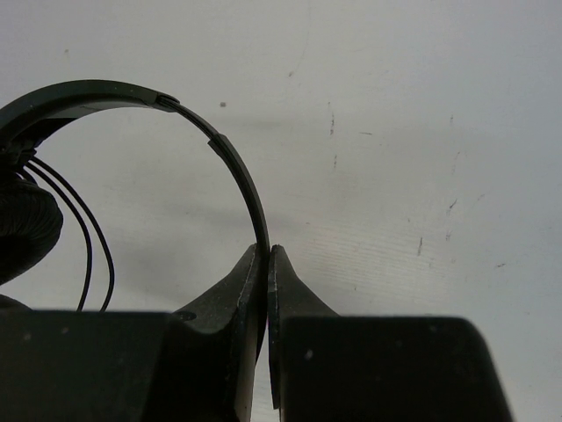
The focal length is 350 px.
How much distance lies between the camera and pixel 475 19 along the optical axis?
0.320m

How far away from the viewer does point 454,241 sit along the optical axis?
285 millimetres

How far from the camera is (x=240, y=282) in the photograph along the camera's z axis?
99 millimetres

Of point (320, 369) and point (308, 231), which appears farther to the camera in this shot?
point (308, 231)

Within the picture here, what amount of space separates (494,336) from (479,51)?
250 mm

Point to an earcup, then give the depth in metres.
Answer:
[18,233], 0.145 metres

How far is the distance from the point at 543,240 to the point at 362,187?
150 mm

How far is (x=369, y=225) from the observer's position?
299 mm

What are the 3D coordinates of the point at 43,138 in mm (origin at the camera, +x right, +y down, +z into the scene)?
(-96, -31, 137)

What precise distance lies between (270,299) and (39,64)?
454 mm

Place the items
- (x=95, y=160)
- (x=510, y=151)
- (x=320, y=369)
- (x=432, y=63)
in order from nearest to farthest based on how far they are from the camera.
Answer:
(x=320, y=369) < (x=510, y=151) < (x=432, y=63) < (x=95, y=160)

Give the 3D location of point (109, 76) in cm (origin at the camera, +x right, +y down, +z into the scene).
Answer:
(-18.9, -15.4, 37.4)

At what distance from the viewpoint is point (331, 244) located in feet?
0.986

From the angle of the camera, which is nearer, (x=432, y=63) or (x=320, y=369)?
(x=320, y=369)

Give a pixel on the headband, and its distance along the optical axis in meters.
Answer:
(230, 163), 0.125 meters

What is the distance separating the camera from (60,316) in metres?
0.034

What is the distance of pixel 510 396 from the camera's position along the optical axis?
0.841ft

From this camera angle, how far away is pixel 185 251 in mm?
321

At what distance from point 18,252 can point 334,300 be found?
221 mm
